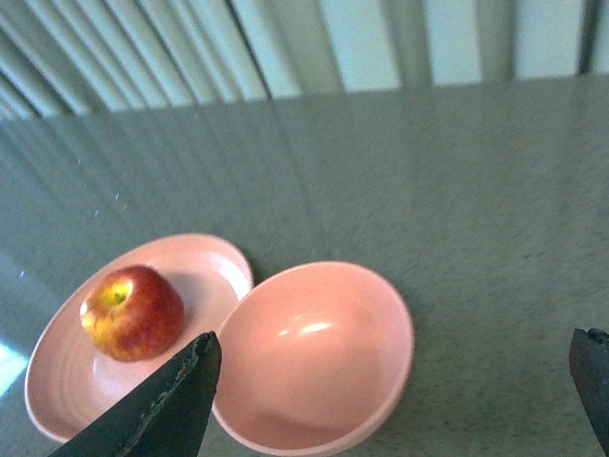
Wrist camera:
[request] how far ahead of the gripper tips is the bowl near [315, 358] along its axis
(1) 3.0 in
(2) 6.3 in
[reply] 2
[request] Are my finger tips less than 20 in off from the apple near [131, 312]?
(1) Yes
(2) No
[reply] 1
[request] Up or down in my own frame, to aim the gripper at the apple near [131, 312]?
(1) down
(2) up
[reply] 1
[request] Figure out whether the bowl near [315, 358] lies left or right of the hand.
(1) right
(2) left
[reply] 2
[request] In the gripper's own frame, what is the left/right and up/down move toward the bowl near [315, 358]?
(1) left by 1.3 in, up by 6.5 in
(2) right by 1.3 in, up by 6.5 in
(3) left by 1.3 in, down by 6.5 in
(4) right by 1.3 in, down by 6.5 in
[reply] 3
